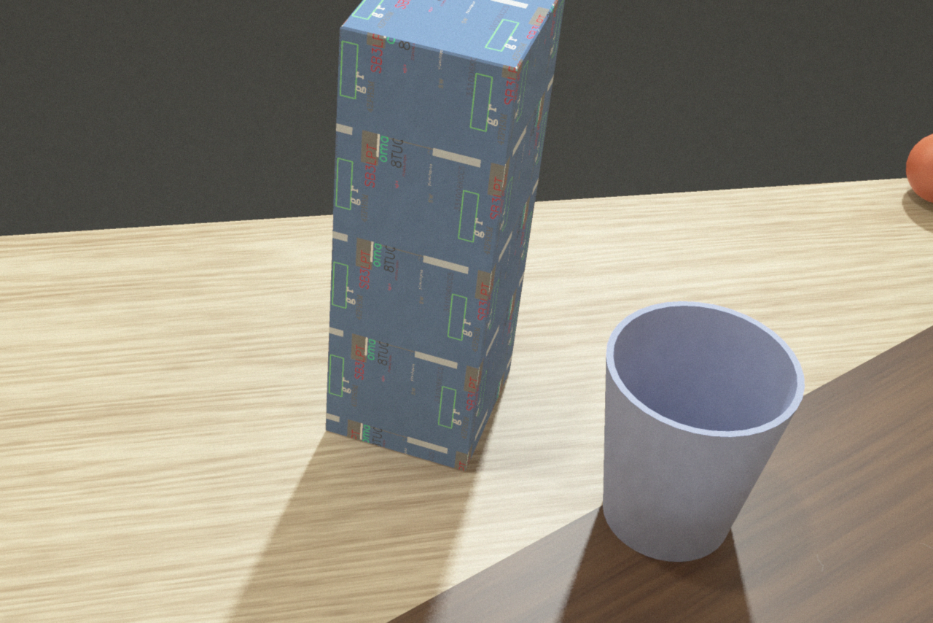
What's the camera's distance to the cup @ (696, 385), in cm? It's 64.1 centimetres away.
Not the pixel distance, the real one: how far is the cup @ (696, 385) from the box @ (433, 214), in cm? Roughly 15.4 centimetres.
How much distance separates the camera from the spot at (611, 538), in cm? 63.4 centimetres.
